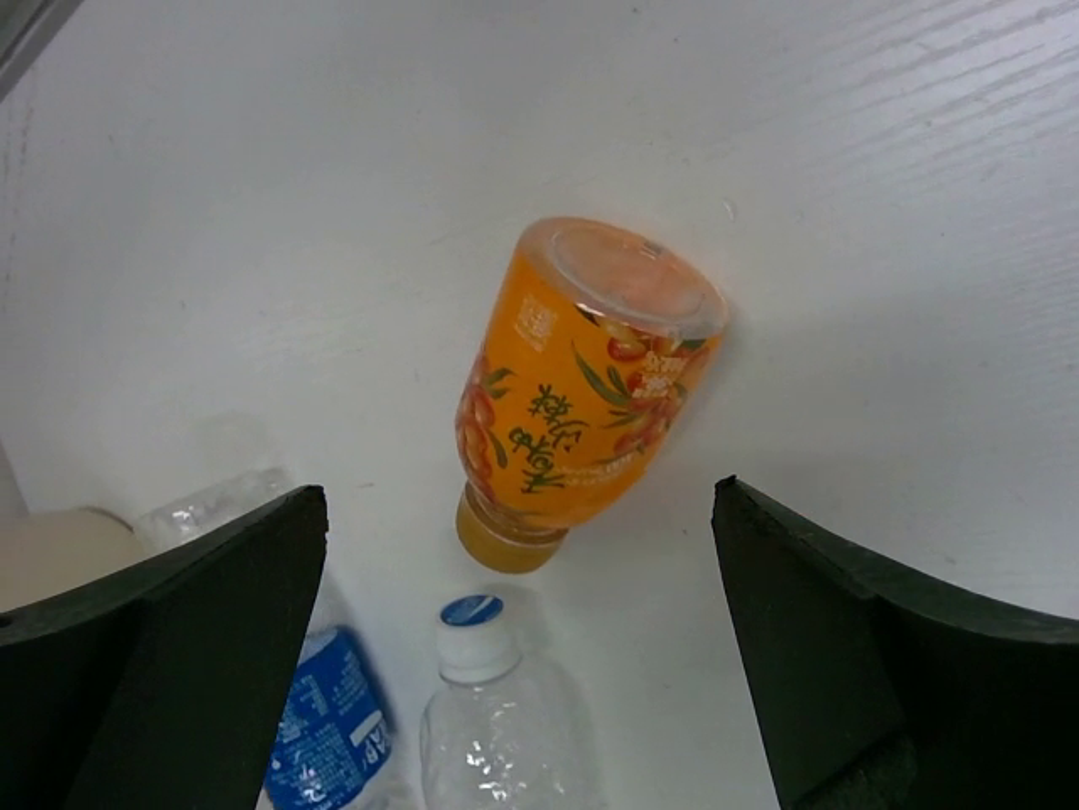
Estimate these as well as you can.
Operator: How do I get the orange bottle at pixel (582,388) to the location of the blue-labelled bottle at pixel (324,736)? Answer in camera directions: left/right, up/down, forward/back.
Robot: left: 11.2 cm / down: 15.7 cm / forward: 13.6 cm
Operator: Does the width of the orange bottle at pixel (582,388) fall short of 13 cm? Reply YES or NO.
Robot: YES
